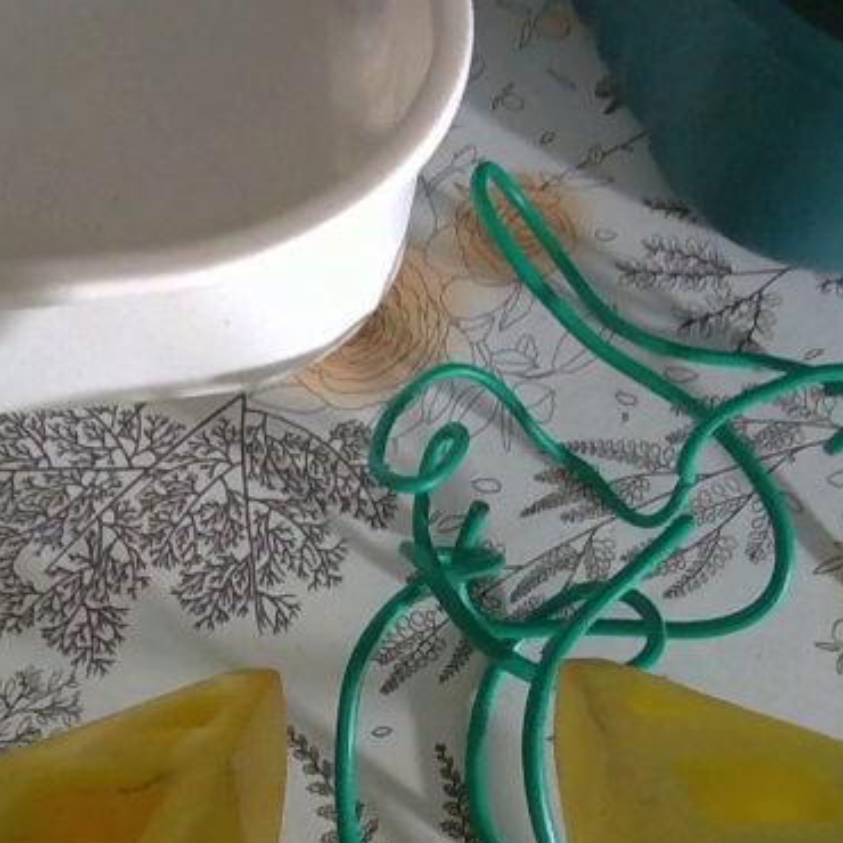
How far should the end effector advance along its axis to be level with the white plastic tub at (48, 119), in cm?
14.5 cm

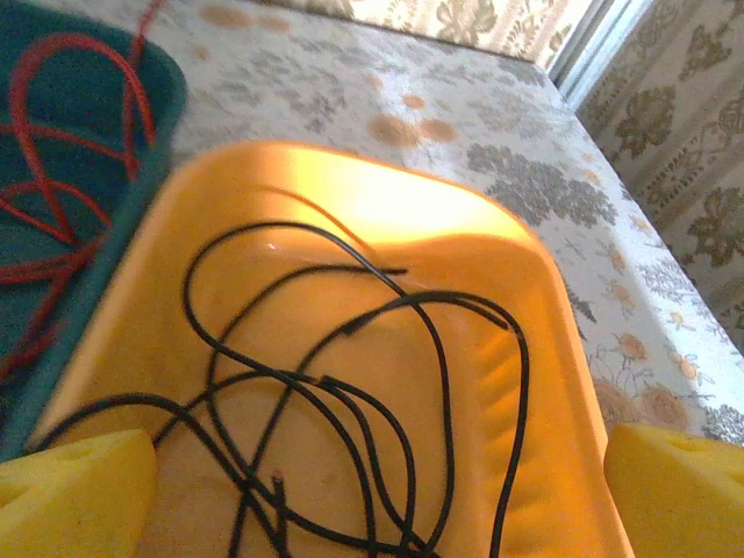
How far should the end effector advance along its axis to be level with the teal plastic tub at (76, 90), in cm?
18.0 cm

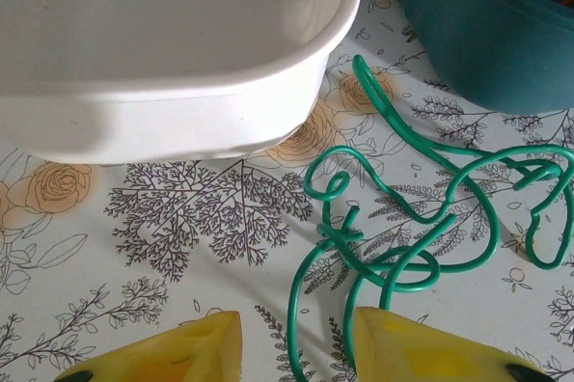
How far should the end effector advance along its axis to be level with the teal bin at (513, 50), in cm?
7.7 cm

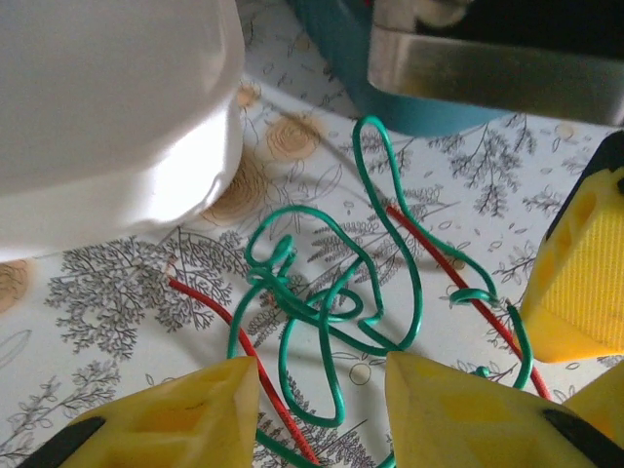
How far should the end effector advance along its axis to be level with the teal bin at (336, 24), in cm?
10.8 cm

